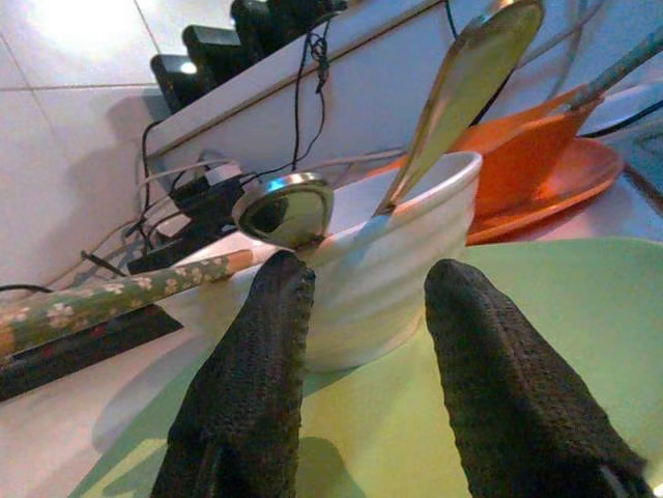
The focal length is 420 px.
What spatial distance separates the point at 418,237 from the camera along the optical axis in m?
0.150

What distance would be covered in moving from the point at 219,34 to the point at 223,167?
0.840 feet

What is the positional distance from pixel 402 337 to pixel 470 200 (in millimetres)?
66

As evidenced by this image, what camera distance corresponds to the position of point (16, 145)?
561 mm

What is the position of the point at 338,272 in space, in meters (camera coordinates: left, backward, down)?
(-0.001, -0.145, 0.007)

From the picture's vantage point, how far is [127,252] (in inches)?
25.55

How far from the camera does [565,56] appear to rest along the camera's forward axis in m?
0.434

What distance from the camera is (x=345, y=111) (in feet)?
1.825

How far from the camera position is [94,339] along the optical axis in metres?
0.396

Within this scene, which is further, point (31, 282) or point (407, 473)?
point (31, 282)

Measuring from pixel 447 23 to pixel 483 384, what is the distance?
0.493 metres

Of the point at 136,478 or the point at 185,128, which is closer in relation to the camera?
the point at 136,478

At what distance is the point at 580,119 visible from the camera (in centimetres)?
27.8

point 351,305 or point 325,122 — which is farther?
point 325,122

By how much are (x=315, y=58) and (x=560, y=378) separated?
1.667 ft

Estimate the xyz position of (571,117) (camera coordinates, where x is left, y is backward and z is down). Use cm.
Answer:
(-15.3, -26.9, -8.7)

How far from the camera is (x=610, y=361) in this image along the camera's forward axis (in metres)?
0.122

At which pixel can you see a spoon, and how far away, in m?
(285, 208), 0.109 m
